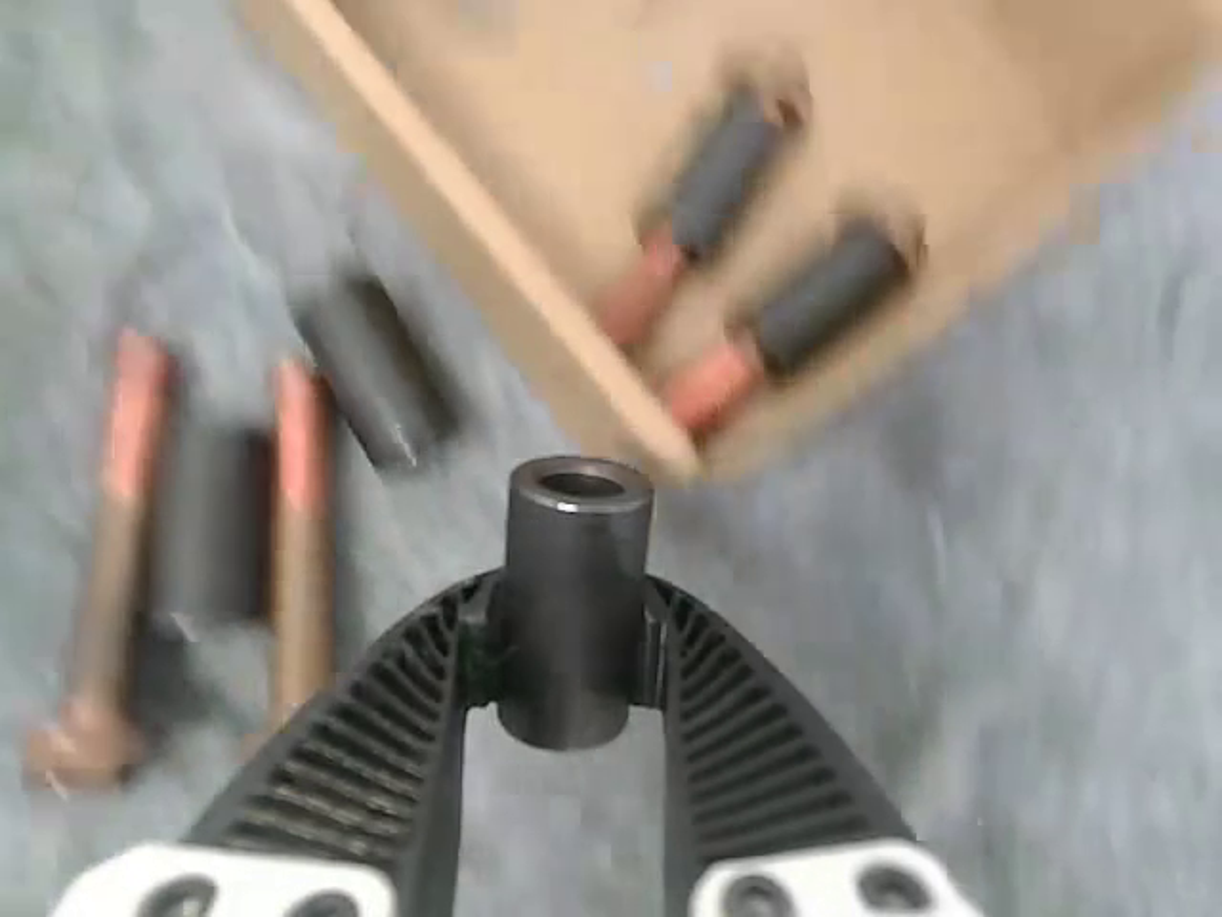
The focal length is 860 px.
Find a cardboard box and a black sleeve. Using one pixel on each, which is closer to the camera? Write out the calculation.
Cardboard box: at (476, 230), depth ≈ 14.1 cm
Black sleeve: at (573, 595), depth ≈ 11.2 cm
Compare the depths: 11.2 < 14.1
Closer: black sleeve
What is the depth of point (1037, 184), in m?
0.20
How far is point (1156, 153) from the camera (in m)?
0.22
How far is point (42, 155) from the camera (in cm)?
17.3
